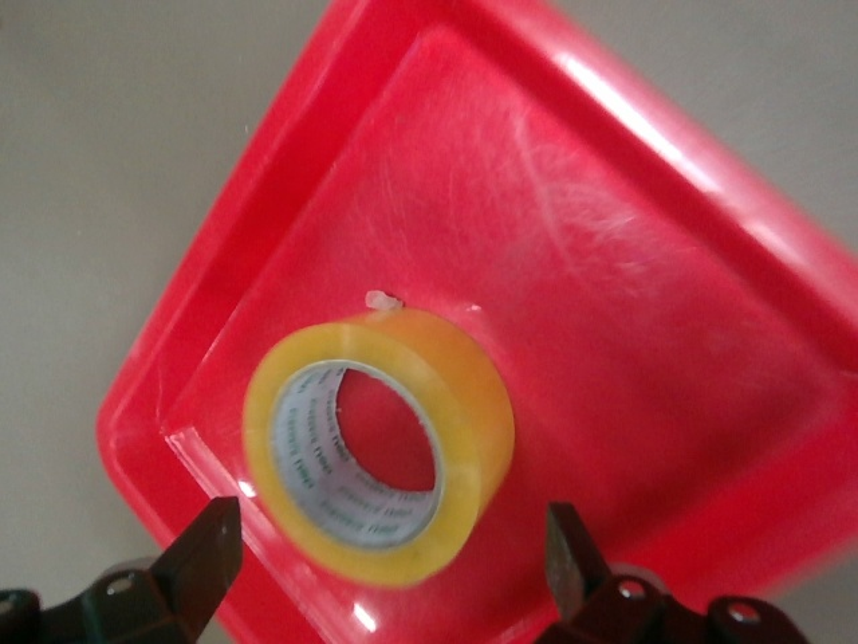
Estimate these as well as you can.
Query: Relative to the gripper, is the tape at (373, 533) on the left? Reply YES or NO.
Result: YES
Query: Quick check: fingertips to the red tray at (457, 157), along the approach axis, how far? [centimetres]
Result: approximately 7.0 centimetres
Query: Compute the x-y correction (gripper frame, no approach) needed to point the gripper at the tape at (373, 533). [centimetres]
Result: left 1.4 centimetres, down 3.9 centimetres
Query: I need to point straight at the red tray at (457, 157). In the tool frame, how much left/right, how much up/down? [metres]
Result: right 0.022 metres, up 0.123 metres
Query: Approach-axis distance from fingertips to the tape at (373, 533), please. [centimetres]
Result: approximately 5.9 centimetres
